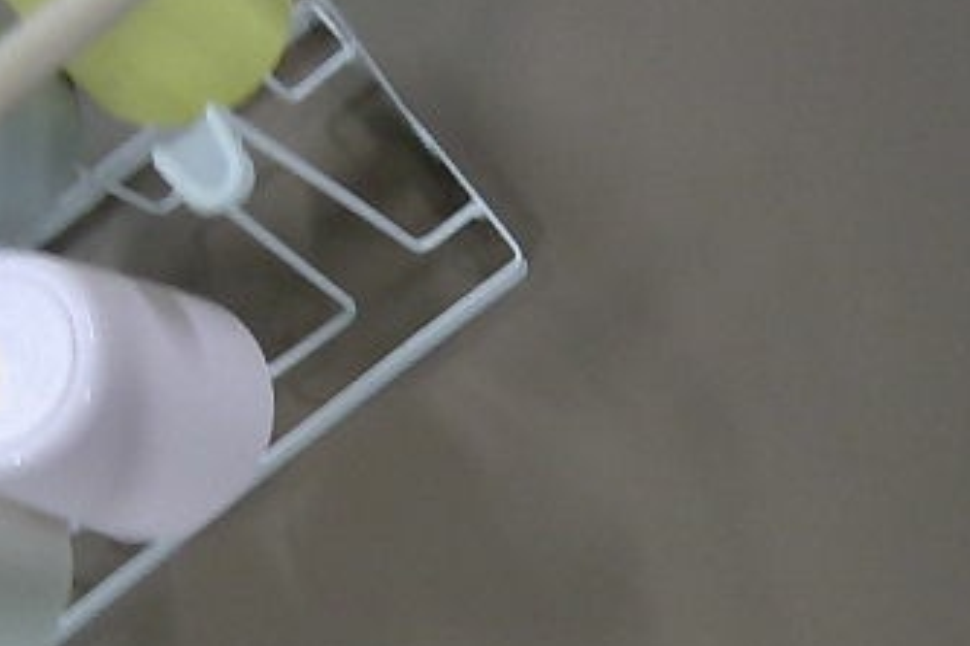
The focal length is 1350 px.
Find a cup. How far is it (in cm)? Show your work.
Position in the image: (97, 394)
Opposite edges: (43, 510), (121, 276)
Size in the image = √((121 − 43)² + (510 − 276)²) = 247 px
Physical size ≈ 6.2 cm
Depth = focal length × physical size / size in the image = 1350 × 6.2 / 247 = 33.9 cm
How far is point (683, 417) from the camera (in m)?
0.453
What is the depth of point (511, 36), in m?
0.486
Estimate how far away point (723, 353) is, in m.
0.454
